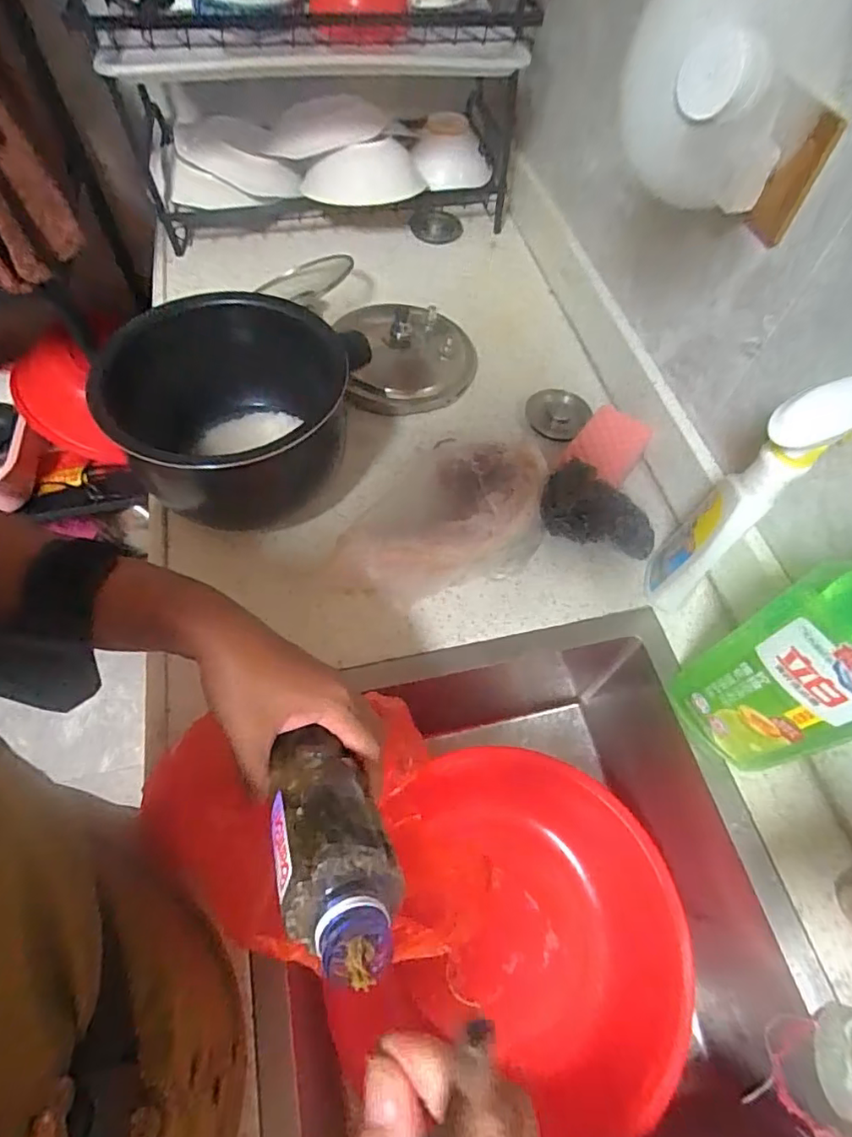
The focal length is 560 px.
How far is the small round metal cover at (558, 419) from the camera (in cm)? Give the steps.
Opposite edges: (524, 415), (592, 415)
Real span ≈ 8.7 cm
Apparent span = 592 - 524 = 68 px
Depth = focal length × real span / apparent span = 560 × 8.7 / 68 = 71.6 cm
